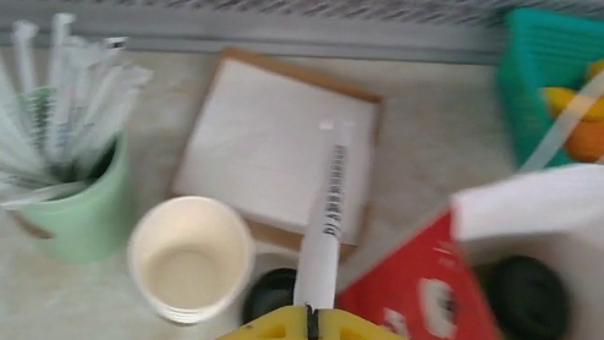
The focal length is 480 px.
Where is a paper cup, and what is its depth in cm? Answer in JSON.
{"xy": [191, 248], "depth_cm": 45.3}
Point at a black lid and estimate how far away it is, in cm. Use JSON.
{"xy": [526, 294], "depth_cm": 44.2}
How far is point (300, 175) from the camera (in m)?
0.544
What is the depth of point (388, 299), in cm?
40.0
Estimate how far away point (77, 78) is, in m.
0.370
